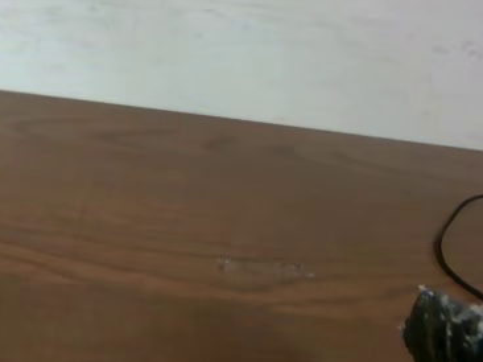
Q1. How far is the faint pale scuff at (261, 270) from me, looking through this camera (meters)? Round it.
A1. 0.36

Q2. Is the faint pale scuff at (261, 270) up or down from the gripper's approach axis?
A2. down

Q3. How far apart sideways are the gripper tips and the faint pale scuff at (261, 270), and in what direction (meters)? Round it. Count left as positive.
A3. -0.06

